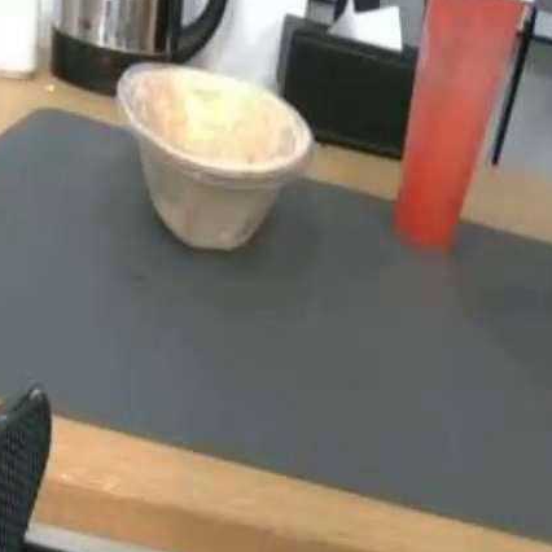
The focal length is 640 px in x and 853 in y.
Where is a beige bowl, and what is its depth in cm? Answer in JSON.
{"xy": [218, 131], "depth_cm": 57.8}
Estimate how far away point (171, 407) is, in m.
0.33
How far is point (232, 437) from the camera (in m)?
0.32
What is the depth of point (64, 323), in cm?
37.0
